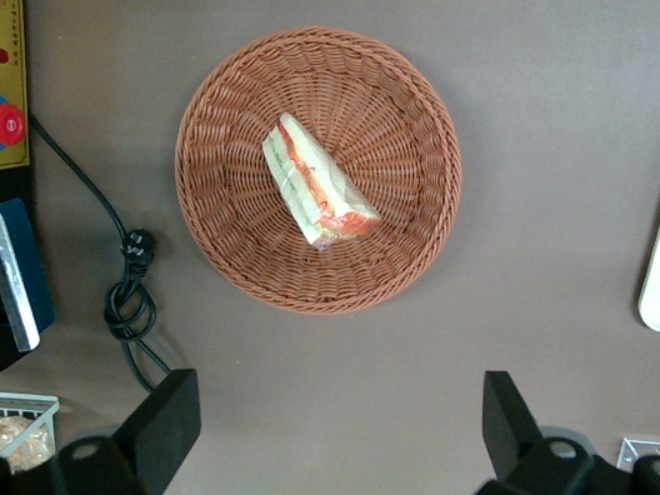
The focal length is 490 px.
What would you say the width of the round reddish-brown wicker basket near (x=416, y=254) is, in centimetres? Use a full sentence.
The true width of the round reddish-brown wicker basket near (x=416, y=254) is 29.1 cm.

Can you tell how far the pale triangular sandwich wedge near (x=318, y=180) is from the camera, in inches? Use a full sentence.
The range from the camera to the pale triangular sandwich wedge near (x=318, y=180) is 17.6 in.

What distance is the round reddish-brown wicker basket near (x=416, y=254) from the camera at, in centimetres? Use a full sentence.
From the lens, the round reddish-brown wicker basket near (x=416, y=254) is about 51.3 cm away.

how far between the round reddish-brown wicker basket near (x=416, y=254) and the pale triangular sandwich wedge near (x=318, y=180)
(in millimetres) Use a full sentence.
The round reddish-brown wicker basket near (x=416, y=254) and the pale triangular sandwich wedge near (x=318, y=180) sit about 137 mm from each other.

